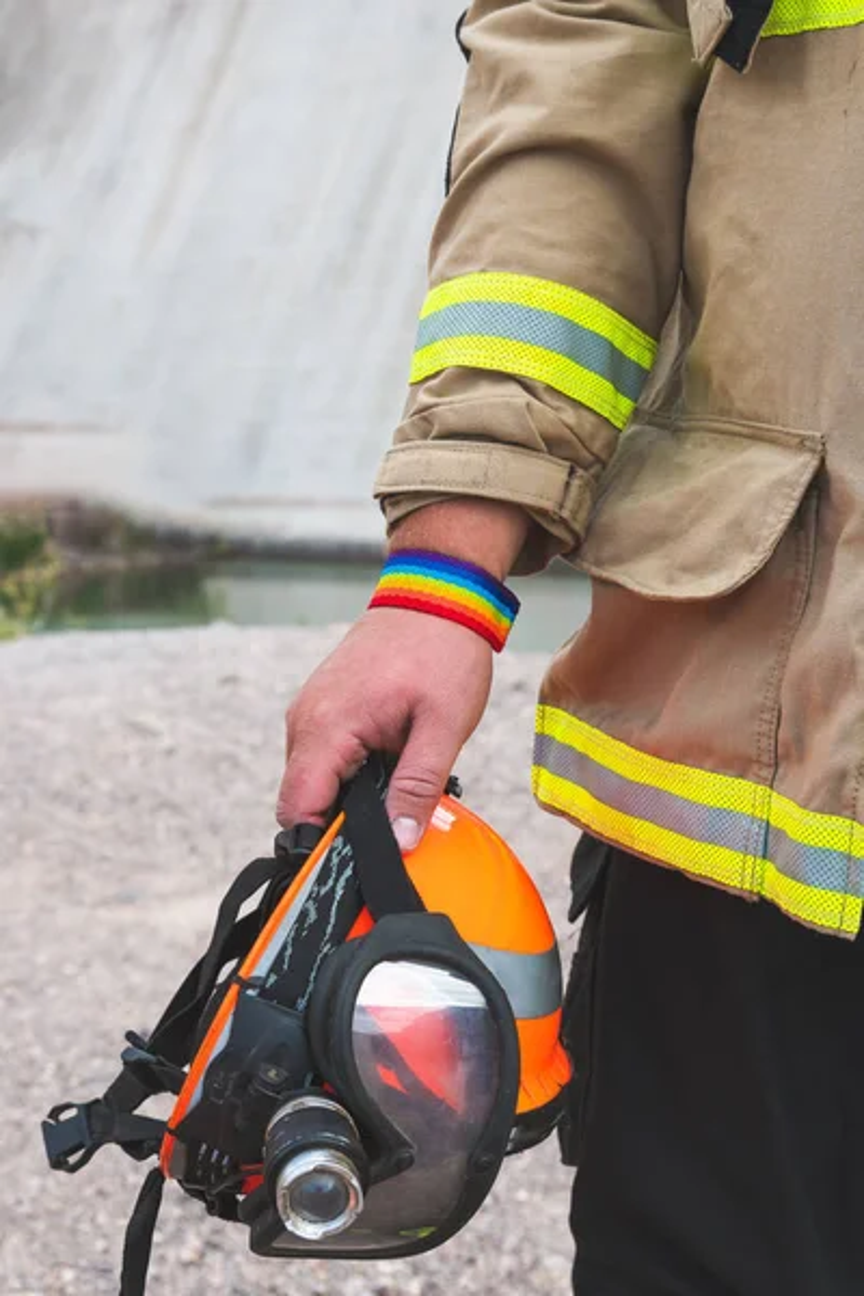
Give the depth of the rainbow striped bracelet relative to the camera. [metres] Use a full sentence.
From the lens, the rainbow striped bracelet is about 1.54 m away.
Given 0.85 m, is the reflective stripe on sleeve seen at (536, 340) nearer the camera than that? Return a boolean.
false
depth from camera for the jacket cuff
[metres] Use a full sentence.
The distance from the camera to the jacket cuff is 1.53 m.
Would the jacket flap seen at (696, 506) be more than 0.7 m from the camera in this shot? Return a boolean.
true
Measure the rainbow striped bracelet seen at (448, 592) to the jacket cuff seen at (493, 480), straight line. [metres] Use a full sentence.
The rainbow striped bracelet seen at (448, 592) and the jacket cuff seen at (493, 480) sit about 0.08 m from each other.
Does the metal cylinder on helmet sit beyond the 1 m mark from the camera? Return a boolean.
true
